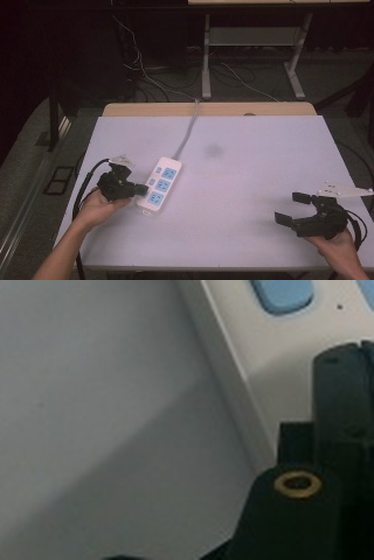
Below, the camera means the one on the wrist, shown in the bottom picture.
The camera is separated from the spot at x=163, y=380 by 0.14 m.
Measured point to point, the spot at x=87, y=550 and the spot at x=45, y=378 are 0.04 m apart.
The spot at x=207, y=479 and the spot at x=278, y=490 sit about 0.06 m from each other.
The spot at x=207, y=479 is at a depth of 0.13 m.
